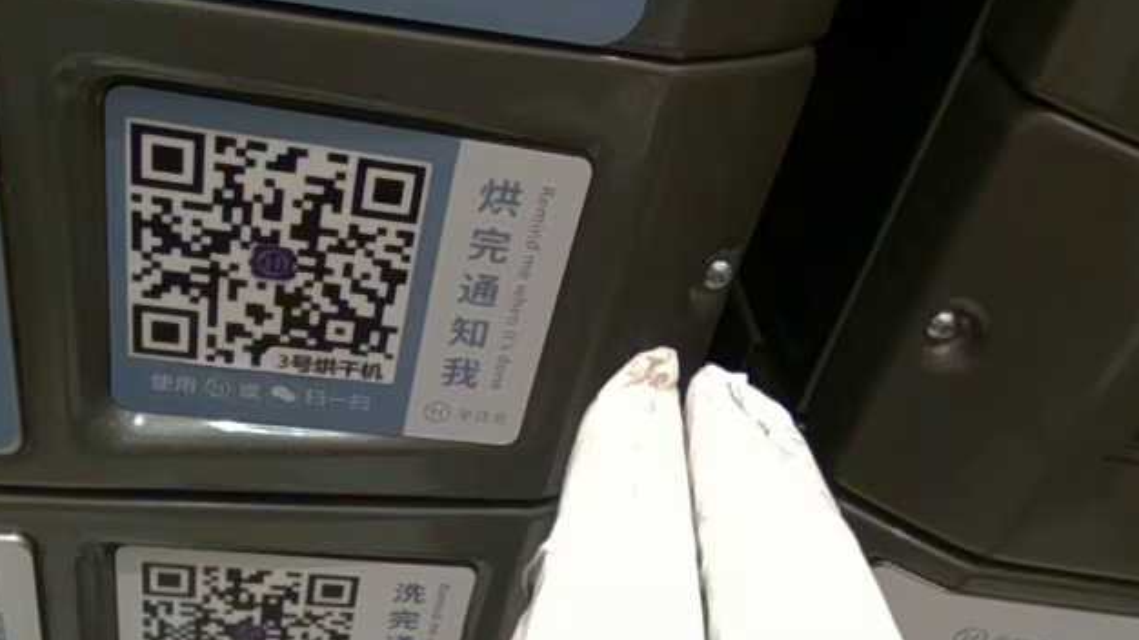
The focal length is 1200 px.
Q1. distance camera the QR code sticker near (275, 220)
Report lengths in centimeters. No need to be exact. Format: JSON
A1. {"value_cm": 26}

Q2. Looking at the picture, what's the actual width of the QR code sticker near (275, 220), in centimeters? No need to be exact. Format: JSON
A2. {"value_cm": 6}

